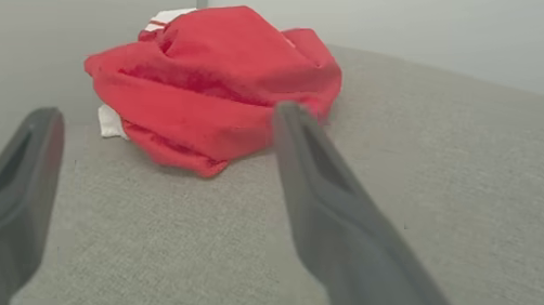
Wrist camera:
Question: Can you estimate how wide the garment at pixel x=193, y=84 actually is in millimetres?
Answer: 116 millimeters

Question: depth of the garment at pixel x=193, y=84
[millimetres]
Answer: 377 millimeters

